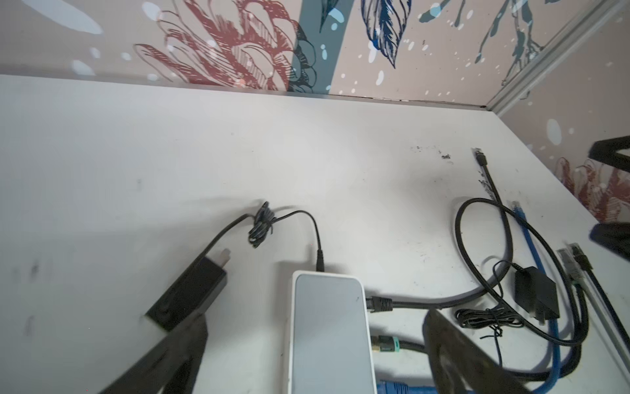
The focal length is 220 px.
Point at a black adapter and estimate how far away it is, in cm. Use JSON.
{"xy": [535, 288], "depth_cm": 28.0}
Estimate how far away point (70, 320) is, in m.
0.155
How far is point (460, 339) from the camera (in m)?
0.074
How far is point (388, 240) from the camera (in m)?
0.277
